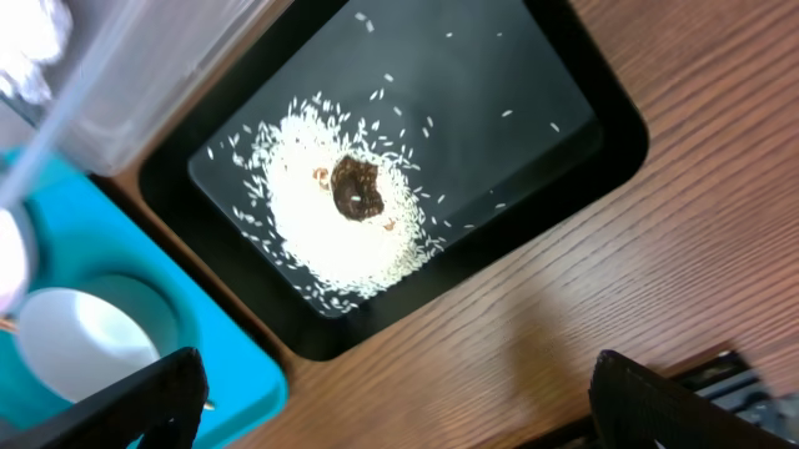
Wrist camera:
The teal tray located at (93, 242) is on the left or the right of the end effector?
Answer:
Left, I think.
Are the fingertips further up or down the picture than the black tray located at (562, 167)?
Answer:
In the picture, the fingertips appear further down.
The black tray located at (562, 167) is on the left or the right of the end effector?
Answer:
Right, I think.
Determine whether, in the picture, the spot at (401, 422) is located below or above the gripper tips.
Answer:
In the picture, the spot at (401, 422) is below the gripper tips.
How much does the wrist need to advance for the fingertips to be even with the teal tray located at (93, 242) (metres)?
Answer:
That'd be 0.223 metres.
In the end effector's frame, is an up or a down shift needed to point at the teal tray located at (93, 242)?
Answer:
It's down.
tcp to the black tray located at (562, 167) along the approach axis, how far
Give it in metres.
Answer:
Roughly 0.181 metres ahead of the tips.
